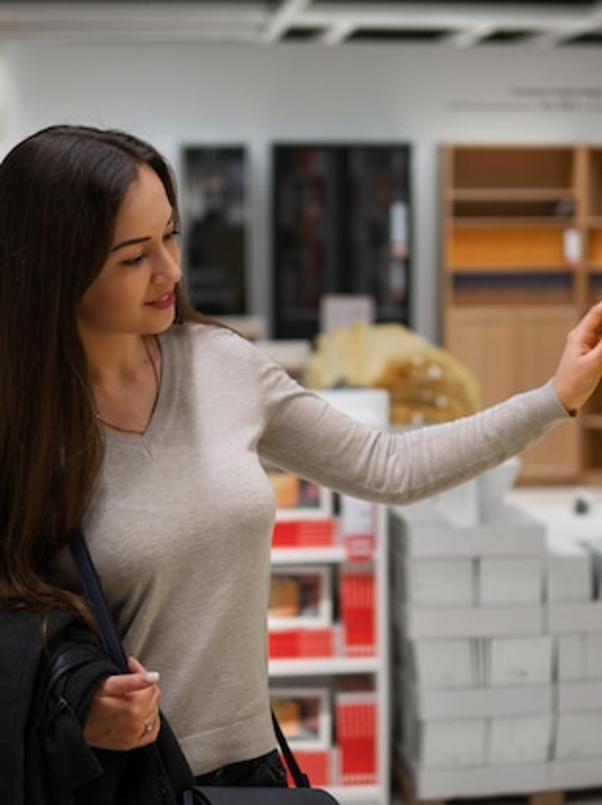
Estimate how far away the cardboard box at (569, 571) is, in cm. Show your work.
Opposite edges: (568, 541), (568, 602)
Real size ≈ 18.4 cm
Size in pixels = 602 - 541 = 61 px
Focal length ≈ 1490 px
Depth = focal length · real size / size in pixels = 1490 · 18.4 / 61 = 449.4 cm
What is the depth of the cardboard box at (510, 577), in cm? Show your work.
Opposite edges: (478, 579), (543, 579)
Real size ≈ 19.1 cm
Size in pixels = 543 - 478 = 65 px
Depth = focal length · real size / size in pixels = 1490 · 19.1 / 65 = 437.8 cm
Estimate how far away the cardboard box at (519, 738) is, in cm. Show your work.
Opposite edges: (488, 738), (550, 738)
Real size ≈ 18.7 cm
Size in pixels = 550 - 488 = 62 px
Depth = focal length · real size / size in pixels = 1490 · 18.7 / 62 = 449.4 cm
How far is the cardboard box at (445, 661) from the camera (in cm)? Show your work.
Opposite edges: (404, 664), (478, 661)
Real size ≈ 22.1 cm
Size in pixels = √((478 - 404)² + (664 - 661)²) = 74 px
Depth = focal length · real size / size in pixels = 1490 · 22.1 / 74 = 445.0 cm
